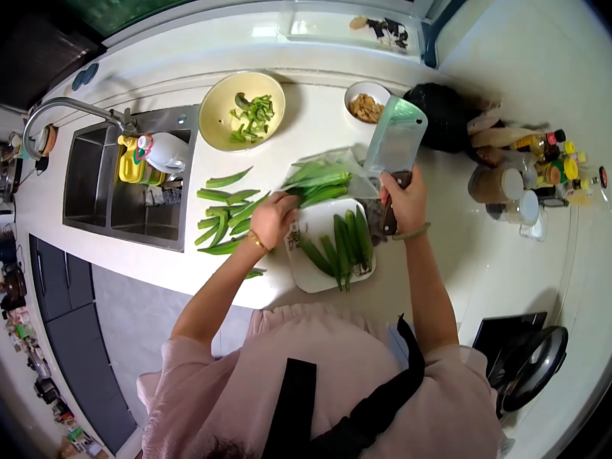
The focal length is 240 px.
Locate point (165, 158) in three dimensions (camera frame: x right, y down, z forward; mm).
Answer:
(-389, -197, 545)

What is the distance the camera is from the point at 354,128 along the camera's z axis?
530mm

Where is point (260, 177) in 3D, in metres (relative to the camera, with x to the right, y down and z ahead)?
(-0.109, -0.124, 0.550)

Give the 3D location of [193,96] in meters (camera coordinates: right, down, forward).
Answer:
(-0.320, -0.379, 0.536)

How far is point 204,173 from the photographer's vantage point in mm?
553

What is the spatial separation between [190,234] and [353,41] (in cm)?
61.0

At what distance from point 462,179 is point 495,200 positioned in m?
0.112

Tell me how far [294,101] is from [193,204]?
0.373 meters

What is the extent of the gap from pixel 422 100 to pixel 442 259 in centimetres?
39.1

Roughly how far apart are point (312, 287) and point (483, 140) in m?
0.554

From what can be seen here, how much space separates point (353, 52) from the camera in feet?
1.304

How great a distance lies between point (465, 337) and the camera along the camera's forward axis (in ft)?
1.830

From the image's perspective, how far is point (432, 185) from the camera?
0.518 m

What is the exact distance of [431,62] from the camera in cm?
33.8

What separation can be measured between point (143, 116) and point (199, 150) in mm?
302

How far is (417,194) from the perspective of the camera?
32.8 centimetres

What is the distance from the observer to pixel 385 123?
362mm

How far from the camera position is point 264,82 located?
1.697 ft
